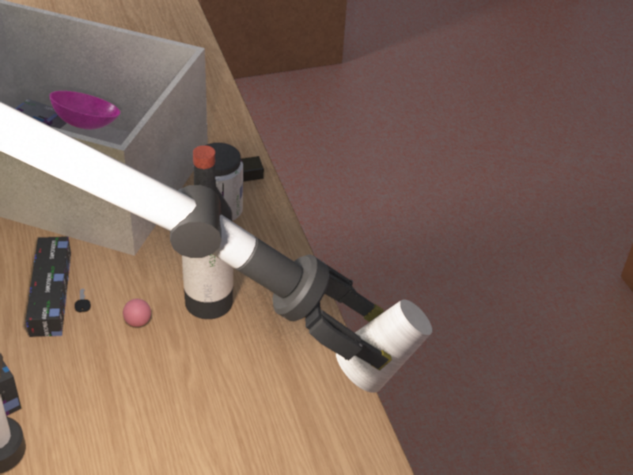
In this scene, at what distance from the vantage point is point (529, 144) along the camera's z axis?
3.32 meters

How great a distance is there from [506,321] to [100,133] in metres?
1.32

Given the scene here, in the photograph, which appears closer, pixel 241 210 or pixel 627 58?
pixel 241 210

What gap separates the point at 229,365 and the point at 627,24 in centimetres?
291.1

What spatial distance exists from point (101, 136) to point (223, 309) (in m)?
0.50

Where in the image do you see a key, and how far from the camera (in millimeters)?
[82,303], 1577 millimeters

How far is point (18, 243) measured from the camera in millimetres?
1671

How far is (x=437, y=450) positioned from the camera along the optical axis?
243.2 centimetres

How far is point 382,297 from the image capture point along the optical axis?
278.9cm

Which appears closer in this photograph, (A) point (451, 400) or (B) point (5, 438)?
(B) point (5, 438)

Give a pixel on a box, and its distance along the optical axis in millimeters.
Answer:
[48,286], 1550 millimeters

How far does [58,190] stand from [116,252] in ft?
0.45

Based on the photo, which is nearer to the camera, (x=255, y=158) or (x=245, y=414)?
(x=245, y=414)

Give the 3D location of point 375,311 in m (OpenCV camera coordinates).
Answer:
(0.076, 0.095, 1.308)

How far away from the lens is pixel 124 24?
2.17 m

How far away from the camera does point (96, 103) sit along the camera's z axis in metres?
1.78

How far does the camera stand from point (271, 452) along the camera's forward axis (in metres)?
1.40

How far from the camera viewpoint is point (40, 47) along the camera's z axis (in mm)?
1832

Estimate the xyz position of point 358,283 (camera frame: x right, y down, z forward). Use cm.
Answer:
(11.8, 12.7, 282.4)
